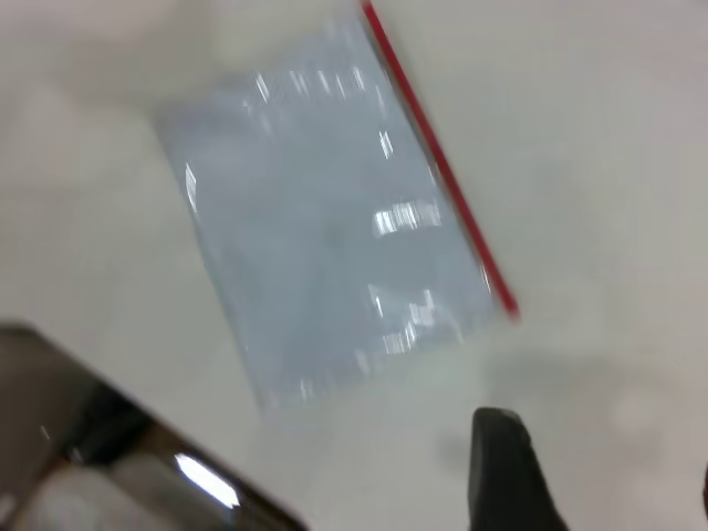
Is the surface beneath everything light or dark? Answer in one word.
Light
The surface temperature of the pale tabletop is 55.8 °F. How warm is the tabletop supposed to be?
55.8 °F
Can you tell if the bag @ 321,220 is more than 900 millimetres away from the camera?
No.
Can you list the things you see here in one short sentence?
There is a clear plastic bag with a red strip, a shiny dark object and a black finger-like part over a pale surface.
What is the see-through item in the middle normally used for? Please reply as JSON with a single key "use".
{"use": "holding and storing small items"}
